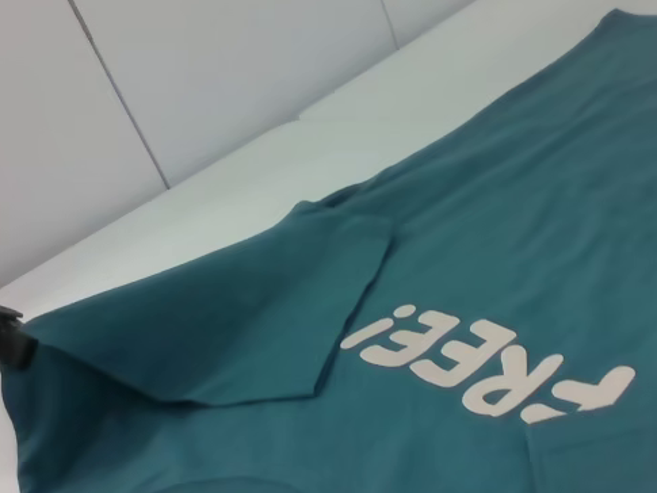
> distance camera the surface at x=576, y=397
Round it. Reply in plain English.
The depth of the surface at x=576, y=397 is 0.36m.
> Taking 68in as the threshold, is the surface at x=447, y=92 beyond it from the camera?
no
